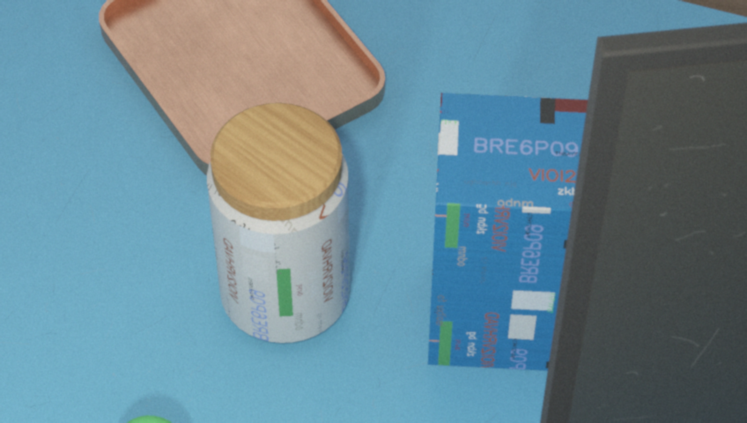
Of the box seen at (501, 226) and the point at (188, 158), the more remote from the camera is the point at (188, 158).
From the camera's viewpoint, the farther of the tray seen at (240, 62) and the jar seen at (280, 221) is the tray.
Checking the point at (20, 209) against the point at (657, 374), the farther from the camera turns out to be the point at (20, 209).
